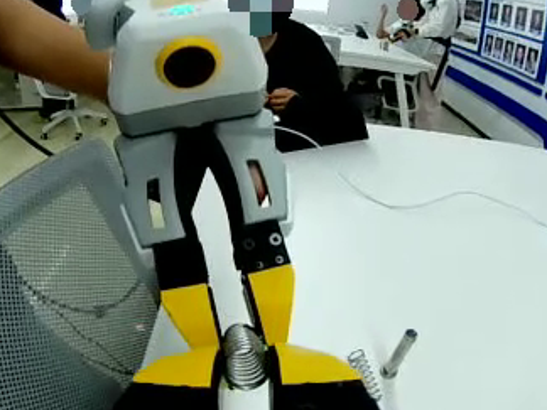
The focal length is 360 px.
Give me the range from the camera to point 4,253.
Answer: around 21.2 cm
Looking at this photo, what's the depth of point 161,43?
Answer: around 12.6 cm
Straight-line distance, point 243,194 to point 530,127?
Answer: around 326.3 cm
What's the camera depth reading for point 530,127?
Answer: around 244.1 cm
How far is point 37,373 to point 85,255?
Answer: around 12.2 cm
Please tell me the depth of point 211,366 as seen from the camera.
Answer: around 9.2 cm
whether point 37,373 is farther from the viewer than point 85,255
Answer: no
